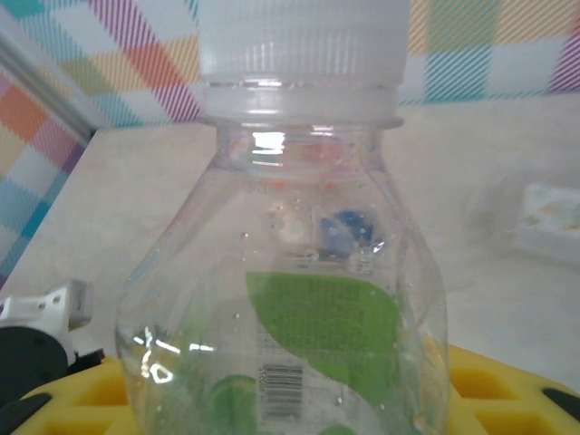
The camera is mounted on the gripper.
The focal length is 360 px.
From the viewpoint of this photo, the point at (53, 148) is 811 mm away.
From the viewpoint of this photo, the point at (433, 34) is 505 mm away.
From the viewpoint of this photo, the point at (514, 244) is 432 mm away.
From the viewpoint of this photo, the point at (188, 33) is 589 mm away.
